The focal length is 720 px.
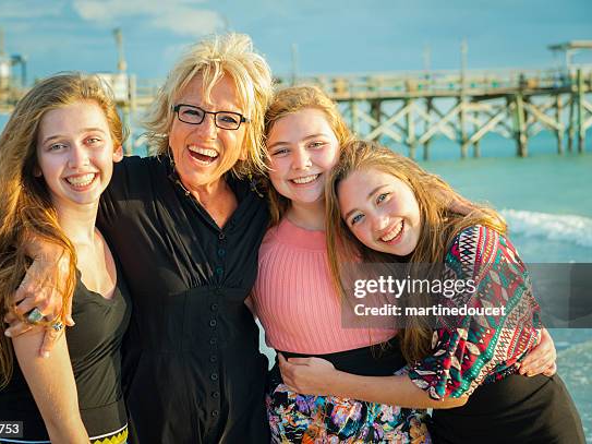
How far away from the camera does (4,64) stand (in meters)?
33.7

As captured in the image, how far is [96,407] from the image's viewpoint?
2710 mm

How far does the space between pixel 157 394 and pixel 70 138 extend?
1068 mm

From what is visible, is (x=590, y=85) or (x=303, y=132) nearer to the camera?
(x=303, y=132)

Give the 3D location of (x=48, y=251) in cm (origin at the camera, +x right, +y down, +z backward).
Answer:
(-86, 10, -247)

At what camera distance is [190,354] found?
2888 millimetres

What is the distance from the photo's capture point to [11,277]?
7.91 ft

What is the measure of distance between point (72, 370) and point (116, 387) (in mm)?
284

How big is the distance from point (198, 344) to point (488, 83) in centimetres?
2858

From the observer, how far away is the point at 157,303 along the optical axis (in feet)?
9.42

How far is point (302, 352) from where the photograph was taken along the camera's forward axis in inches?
118

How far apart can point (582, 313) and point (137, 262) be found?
4.18 meters

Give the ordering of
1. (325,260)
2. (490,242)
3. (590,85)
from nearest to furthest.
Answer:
(490,242)
(325,260)
(590,85)

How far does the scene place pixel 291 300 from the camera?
2.99 m

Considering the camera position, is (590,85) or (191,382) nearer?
(191,382)

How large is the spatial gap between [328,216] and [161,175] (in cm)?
75

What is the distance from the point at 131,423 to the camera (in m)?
2.92

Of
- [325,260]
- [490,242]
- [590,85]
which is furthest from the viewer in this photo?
[590,85]

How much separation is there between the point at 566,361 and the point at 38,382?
4.41 metres

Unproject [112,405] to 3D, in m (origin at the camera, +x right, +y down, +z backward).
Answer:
(-0.71, 0.71, -2.78)

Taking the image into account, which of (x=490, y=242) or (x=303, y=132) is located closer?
(x=490, y=242)

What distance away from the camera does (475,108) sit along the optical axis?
3125 centimetres

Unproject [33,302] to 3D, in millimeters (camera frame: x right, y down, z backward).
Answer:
(-874, 268, -2365)
